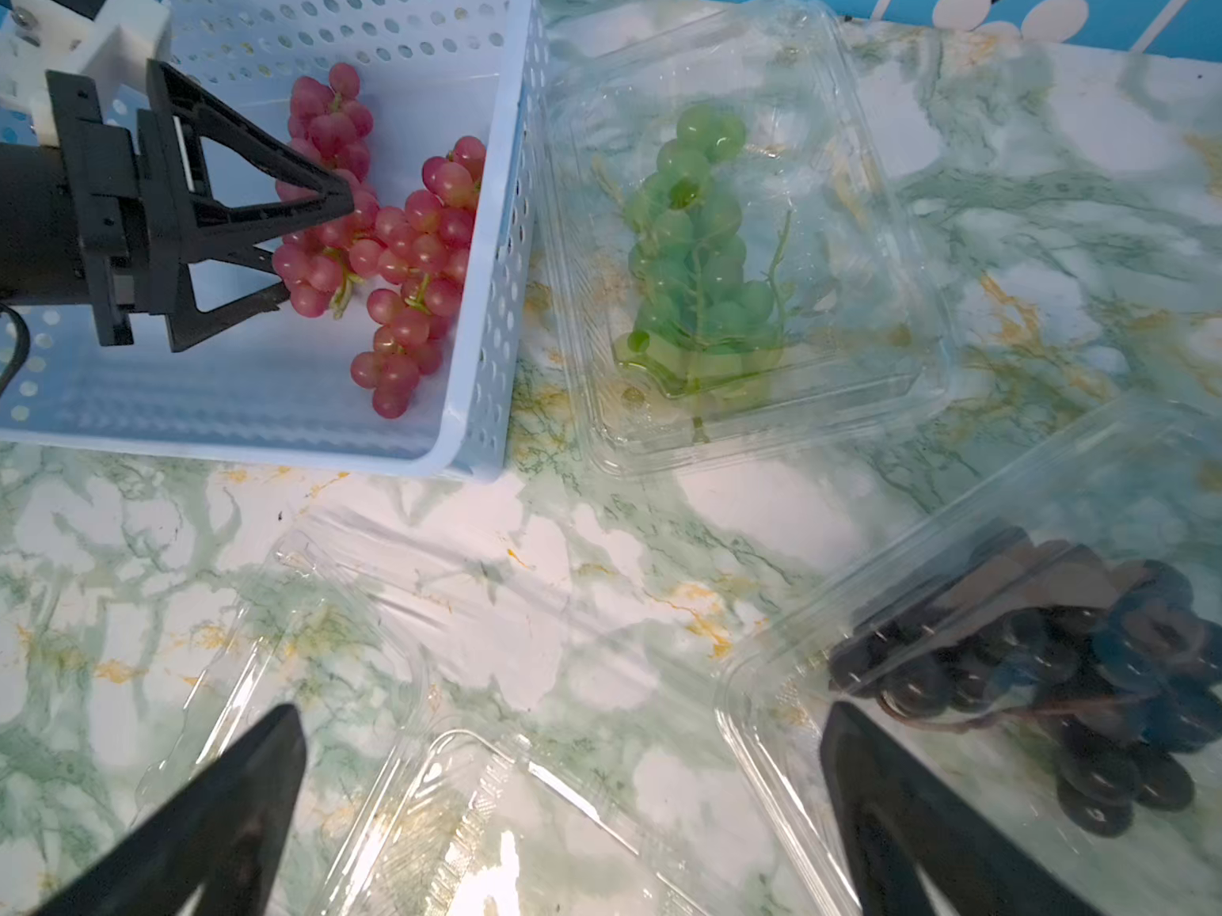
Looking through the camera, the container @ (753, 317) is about 23.1 centimeters away.
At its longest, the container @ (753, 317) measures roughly 23.8 centimeters.
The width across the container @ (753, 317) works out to 16.8 centimeters.
